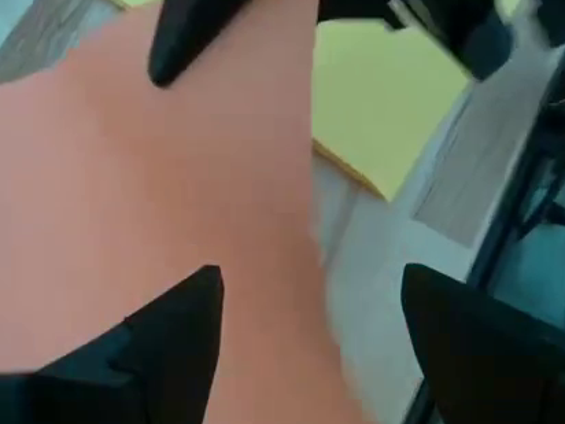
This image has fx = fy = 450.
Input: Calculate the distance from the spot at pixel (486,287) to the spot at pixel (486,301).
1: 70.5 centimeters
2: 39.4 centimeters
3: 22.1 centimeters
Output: 3
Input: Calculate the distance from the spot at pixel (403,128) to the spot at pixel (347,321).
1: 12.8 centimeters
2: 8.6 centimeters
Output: 1
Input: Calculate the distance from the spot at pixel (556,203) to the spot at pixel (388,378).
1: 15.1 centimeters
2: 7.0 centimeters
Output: 1
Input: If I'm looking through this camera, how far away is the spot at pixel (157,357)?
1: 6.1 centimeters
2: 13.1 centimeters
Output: 1
